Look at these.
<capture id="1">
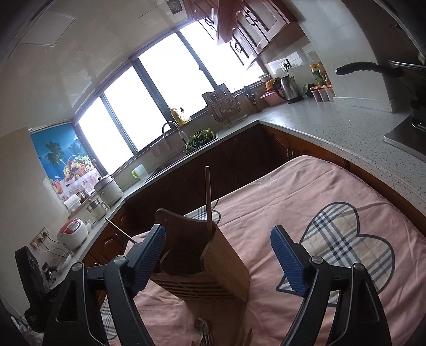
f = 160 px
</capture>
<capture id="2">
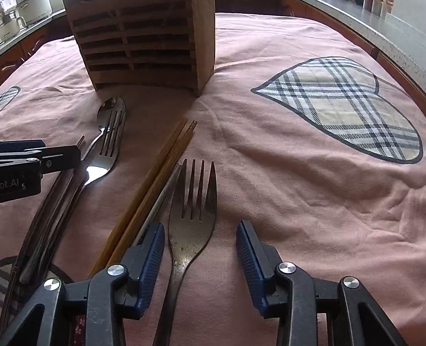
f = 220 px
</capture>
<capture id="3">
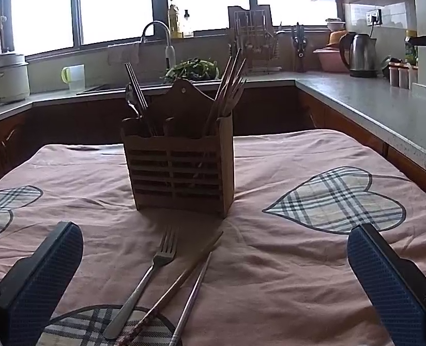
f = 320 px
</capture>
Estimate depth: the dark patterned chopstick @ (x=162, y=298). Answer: 290 mm
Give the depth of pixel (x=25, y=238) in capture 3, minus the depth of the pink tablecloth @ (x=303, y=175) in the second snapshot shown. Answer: 244 mm
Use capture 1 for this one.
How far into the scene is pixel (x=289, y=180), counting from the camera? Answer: 430 mm
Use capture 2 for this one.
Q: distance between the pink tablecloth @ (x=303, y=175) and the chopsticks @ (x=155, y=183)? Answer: 100 mm
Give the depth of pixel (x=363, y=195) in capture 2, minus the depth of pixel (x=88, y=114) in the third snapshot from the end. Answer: -1621 mm
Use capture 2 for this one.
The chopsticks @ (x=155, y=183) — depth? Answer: 142 mm
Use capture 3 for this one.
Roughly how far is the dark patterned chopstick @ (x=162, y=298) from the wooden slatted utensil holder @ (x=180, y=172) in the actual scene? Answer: 192 mm
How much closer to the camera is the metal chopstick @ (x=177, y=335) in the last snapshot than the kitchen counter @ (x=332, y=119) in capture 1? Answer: 217 mm
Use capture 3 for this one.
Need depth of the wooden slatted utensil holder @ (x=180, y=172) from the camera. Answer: 437 mm
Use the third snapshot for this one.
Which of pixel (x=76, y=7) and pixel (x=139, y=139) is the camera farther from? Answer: Pixel (x=76, y=7)
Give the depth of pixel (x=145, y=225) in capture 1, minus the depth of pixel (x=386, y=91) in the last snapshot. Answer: 565 mm
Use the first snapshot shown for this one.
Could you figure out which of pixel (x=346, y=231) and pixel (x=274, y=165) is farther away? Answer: Pixel (x=274, y=165)
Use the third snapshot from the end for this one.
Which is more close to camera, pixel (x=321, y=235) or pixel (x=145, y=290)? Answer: Pixel (x=321, y=235)
